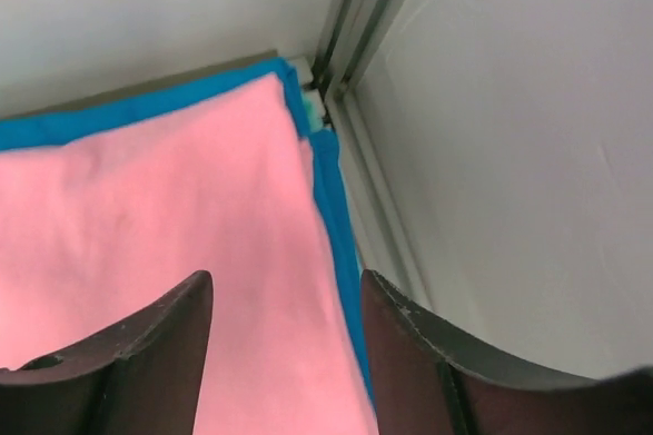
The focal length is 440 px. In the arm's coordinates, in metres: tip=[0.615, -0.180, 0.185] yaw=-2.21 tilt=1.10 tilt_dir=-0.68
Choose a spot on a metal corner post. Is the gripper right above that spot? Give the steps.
Metal corner post: pixel (358, 17)
Going straight down, the gripper lands at: (278, 293)
Gap right in the image ≈ 0.052 m
Gap up in the image ≈ 0.178 m
Image right, in the arm's axes = (cos(yaw), sin(yaw)) = (cos(-2.21), sin(-2.21)) = (-0.597, -0.803)
Image up, in the arm's axes = (-sin(yaw), cos(yaw)) = (0.803, -0.597)
Move = gap right × image right + gap up × image up = 0.052 × (-0.597, -0.803) + 0.178 × (0.803, -0.597) = (0.112, -0.148) m
Goal = tip + move = (0.615, -0.180) + (0.112, -0.148) = (0.727, -0.328) m
Distance to move = √(0.112² + (-0.148)²) = 0.186 m
Lined up (within 0.02 m)? 0.186 ≥ 0.02, so no
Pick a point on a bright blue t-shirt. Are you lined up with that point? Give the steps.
Bright blue t-shirt: pixel (333, 217)
Going straight down, the gripper lands at: (278, 293)
Gap right in the image ≈ 0.032 m
Gap up in the image ≈ 0.042 m
Image right, in the arm's axes = (cos(yaw), sin(yaw)) = (cos(-2.21), sin(-2.21)) = (-0.597, -0.803)
Image up, in the arm's axes = (-sin(yaw), cos(yaw)) = (0.803, -0.597)
Move = gap right × image right + gap up × image up = 0.032 × (-0.597, -0.803) + 0.042 × (0.803, -0.597) = (0.015, -0.051) m
Goal = tip + move = (0.615, -0.180) + (0.015, -0.051) = (0.630, -0.231) m
Distance to move = √(0.015² + (-0.051)²) = 0.053 m
Lined up (within 0.02 m)? 0.053 ≥ 0.02, so no
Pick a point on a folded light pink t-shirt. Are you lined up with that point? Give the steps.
Folded light pink t-shirt: pixel (130, 239)
Going straight down, the gripper lands at: (278, 293)
Gap right in the image ≈ -0.075 m
Gap up in the image ≈ 0.026 m
Image right, in the arm's axes = (cos(yaw), sin(yaw)) = (cos(-2.21), sin(-2.21)) = (-0.597, -0.803)
Image up, in the arm's axes = (-sin(yaw), cos(yaw)) = (0.803, -0.597)
Move = gap right × image right + gap up × image up = -0.075 × (-0.597, -0.803) + 0.026 × (0.803, -0.597) = (0.066, 0.045) m
Goal = tip + move = (0.615, -0.180) + (0.066, 0.045) = (0.681, -0.135) m
Distance to move = √(0.066² + 0.045²) = 0.080 m
Lined up (within 0.02 m)? 0.080 ≥ 0.02, so no
